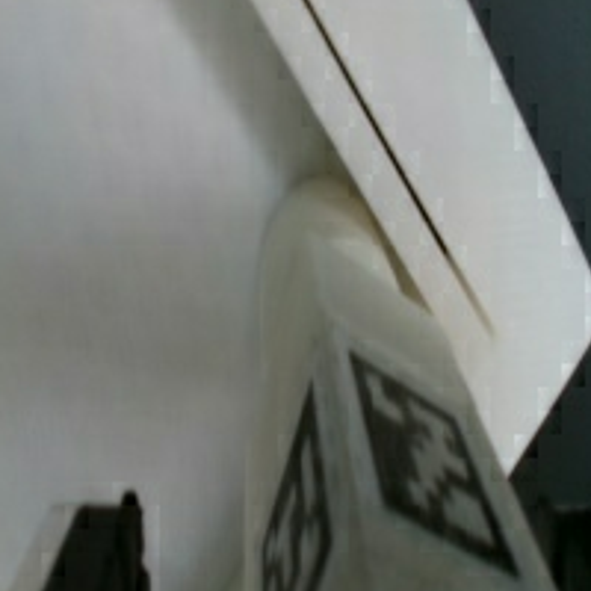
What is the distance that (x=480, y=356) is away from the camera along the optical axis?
4.08 inches

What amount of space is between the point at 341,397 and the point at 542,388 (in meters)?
0.068

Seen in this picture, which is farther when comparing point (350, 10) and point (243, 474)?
point (243, 474)

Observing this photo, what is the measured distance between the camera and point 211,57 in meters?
0.108

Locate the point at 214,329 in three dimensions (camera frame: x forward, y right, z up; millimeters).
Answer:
(124, -21, -5)

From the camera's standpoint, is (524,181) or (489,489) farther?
(524,181)

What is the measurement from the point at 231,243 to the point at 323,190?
0.026 meters

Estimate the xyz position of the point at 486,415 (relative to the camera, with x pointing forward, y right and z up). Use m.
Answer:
(0.108, 0.044, -0.016)

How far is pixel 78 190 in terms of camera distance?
0.112m

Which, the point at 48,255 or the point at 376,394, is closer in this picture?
the point at 376,394

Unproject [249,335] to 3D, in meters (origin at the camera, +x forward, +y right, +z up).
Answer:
(0.125, -0.012, -0.006)

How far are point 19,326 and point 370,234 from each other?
8.8 centimetres

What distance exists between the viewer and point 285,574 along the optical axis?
64 millimetres

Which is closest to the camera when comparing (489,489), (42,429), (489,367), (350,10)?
(489,489)

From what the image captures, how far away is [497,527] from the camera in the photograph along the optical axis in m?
0.061

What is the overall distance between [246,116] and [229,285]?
0.025 metres

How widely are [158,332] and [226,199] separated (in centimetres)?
2.7

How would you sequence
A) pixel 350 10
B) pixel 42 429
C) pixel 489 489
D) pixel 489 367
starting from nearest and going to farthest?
pixel 489 489 → pixel 350 10 → pixel 489 367 → pixel 42 429

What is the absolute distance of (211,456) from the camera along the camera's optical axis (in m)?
0.132

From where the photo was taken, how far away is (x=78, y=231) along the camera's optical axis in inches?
4.51

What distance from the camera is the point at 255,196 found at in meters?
0.116

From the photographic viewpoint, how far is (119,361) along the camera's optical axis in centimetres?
12.4
